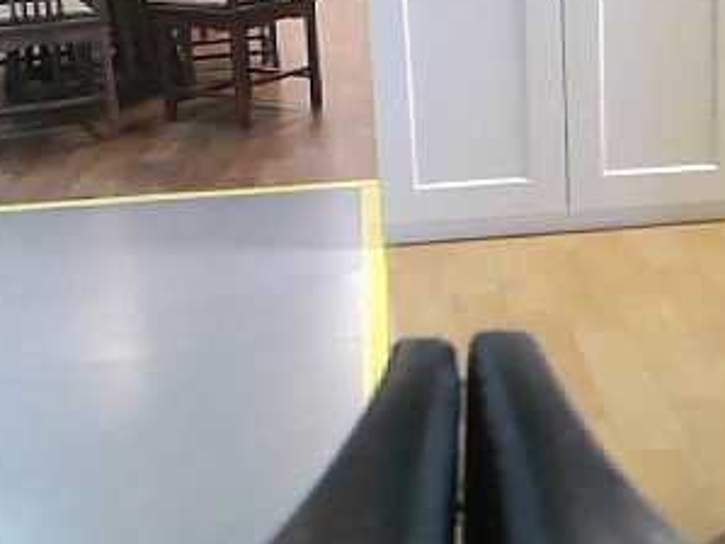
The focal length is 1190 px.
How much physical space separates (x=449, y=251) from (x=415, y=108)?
338 mm

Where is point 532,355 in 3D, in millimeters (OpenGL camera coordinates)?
(15, -8, -109)

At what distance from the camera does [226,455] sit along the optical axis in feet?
6.58

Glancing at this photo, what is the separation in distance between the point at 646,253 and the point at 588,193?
0.744ft

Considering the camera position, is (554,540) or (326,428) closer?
(554,540)

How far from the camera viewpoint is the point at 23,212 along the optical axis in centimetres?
336.0

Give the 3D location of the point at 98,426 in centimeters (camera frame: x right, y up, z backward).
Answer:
(-45.4, -26.1, -215.6)

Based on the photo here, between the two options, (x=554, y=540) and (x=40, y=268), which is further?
(x=40, y=268)

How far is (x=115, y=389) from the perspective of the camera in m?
2.28

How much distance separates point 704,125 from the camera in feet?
8.83

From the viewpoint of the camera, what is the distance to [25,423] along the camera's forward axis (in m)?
2.21

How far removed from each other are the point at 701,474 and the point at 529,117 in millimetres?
1094

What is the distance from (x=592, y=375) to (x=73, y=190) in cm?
188.5

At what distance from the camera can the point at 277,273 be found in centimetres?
267.4

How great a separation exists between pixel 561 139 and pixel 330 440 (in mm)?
1041

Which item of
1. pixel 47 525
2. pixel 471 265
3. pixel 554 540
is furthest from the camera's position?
pixel 471 265

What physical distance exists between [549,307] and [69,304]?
3.464ft

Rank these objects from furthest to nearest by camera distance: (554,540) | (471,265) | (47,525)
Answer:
(471,265), (47,525), (554,540)

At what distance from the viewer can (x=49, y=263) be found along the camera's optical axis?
294.8 centimetres

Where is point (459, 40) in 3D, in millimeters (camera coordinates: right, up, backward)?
(216, 522, -2650)

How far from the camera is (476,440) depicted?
0.10 m

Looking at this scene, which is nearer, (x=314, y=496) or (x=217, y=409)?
(x=314, y=496)

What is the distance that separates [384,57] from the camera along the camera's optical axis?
2.67 m
